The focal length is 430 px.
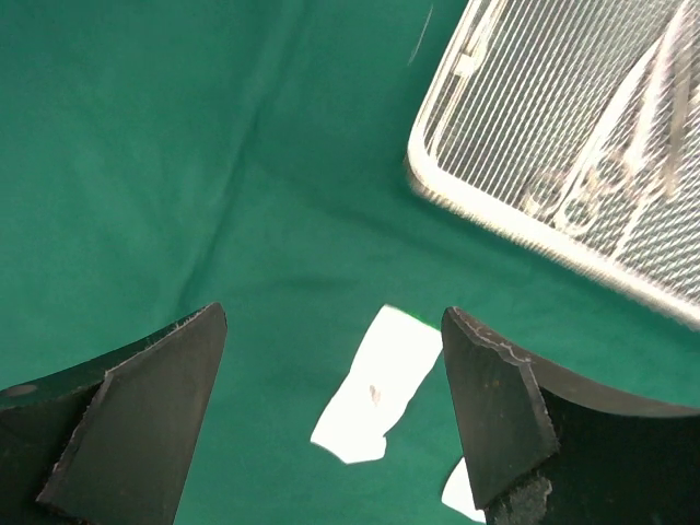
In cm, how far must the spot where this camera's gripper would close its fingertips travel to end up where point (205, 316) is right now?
4.3

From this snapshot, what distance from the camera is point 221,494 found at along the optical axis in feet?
1.027

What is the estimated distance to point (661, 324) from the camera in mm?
302

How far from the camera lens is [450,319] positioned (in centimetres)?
13.9

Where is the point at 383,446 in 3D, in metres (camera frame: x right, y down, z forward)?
(0.024, 0.129, 0.309)

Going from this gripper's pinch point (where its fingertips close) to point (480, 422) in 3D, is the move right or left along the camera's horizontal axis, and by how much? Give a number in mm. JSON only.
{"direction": "right", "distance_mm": 39}

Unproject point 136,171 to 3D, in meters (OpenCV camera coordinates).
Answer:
(-0.152, -0.070, 0.303)

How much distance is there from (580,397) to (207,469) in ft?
1.009

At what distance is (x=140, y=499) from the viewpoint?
9.1 centimetres

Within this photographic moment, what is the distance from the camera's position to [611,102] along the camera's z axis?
29.2 centimetres

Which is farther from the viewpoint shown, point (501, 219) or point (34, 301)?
point (34, 301)

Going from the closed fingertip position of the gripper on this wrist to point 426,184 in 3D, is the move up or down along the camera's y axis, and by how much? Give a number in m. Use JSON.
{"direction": "up", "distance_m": 0.066}

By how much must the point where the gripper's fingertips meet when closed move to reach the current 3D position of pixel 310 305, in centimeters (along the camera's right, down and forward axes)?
(-2.2, 1.0, 15.6)

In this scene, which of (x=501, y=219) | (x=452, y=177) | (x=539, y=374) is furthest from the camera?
(x=452, y=177)

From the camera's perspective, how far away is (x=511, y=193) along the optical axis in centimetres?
29.6

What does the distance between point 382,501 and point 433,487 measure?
0.128ft

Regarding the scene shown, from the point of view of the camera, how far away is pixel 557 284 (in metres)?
0.302

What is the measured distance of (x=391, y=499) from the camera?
0.311m

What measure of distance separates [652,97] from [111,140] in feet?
1.244

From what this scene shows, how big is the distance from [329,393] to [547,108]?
0.823 ft

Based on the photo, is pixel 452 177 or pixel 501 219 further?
pixel 452 177

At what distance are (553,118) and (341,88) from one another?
5.83 inches

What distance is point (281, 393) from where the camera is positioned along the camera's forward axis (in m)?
0.309

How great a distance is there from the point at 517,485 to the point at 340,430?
9.49 inches

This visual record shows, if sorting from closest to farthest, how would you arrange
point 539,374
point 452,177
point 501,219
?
1. point 539,374
2. point 501,219
3. point 452,177

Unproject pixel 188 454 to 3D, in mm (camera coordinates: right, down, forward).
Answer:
(-45, 51, 117)
